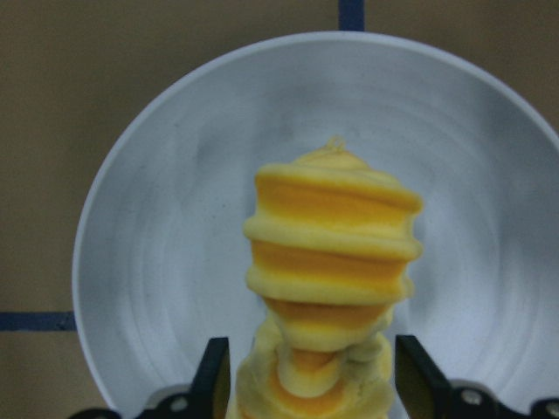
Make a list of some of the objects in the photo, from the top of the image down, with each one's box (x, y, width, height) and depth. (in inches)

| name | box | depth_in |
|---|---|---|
| white plate | [73, 32, 486, 385] | 7.1 |
| yellow soft-serve ice cream | [228, 139, 194, 280] | 4.9 |

